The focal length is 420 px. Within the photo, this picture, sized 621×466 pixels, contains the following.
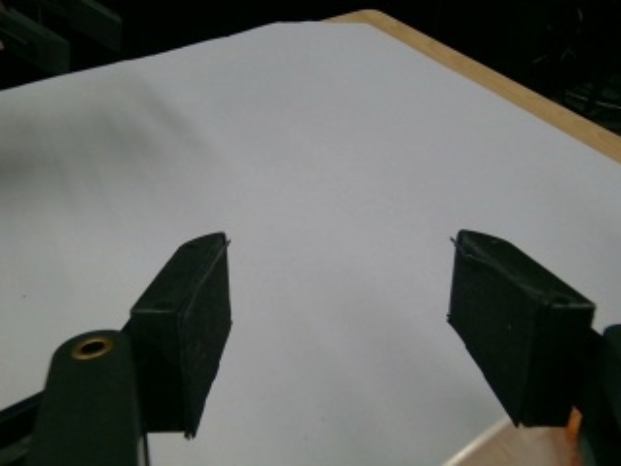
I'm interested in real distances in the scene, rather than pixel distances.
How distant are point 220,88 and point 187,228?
0.694 ft

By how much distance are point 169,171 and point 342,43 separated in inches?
12.12

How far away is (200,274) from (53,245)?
0.972ft

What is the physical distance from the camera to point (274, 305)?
28.1cm

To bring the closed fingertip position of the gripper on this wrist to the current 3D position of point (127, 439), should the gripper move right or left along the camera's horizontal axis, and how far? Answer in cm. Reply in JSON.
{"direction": "left", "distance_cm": 2.9}

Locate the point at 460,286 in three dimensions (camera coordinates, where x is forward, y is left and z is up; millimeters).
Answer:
(93, -33, -12)

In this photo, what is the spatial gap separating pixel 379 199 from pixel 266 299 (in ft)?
0.431

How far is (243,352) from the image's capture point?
0.259 metres

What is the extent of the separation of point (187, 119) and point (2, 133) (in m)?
0.182

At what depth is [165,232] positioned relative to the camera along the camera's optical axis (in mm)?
326

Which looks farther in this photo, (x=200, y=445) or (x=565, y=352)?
(x=200, y=445)

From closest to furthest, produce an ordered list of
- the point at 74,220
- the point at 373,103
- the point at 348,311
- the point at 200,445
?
the point at 200,445 < the point at 348,311 < the point at 74,220 < the point at 373,103

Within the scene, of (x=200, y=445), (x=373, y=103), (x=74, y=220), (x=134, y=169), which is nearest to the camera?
(x=200, y=445)

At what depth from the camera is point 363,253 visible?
313 mm

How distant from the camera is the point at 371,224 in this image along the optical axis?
13.06 inches

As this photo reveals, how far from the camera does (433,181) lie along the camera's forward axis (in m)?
0.366

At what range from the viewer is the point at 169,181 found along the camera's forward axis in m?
0.365

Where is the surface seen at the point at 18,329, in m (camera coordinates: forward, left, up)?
(0.269, 0.189, -0.062)

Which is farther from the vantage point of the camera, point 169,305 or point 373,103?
point 373,103

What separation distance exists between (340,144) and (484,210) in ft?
0.468

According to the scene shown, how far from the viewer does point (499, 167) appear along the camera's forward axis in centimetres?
37.9

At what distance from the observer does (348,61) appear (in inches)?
20.29

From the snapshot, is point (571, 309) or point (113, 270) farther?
point (113, 270)

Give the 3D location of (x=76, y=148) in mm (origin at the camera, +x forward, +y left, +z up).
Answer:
(397, 222, 80)

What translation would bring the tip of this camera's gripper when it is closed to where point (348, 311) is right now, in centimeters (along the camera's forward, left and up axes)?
(16.6, -1.7, -4.5)

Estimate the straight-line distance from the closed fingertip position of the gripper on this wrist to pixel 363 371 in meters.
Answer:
0.160

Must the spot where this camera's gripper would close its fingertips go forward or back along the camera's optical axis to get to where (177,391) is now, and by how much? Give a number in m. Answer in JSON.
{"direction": "back", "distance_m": 0.043}
